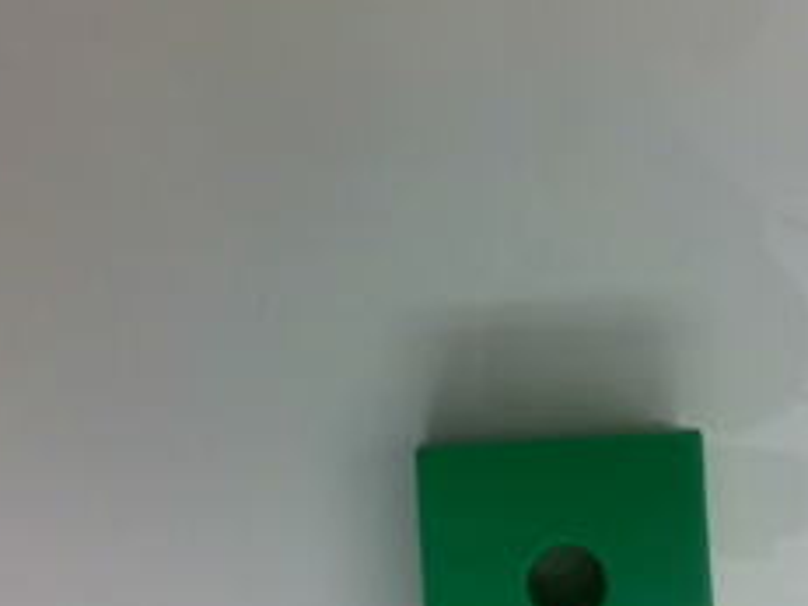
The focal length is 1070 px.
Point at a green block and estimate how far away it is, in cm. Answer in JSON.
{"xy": [568, 544], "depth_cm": 23.6}
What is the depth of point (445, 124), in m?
0.25
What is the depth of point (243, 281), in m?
0.25
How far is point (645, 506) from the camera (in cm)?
22.1
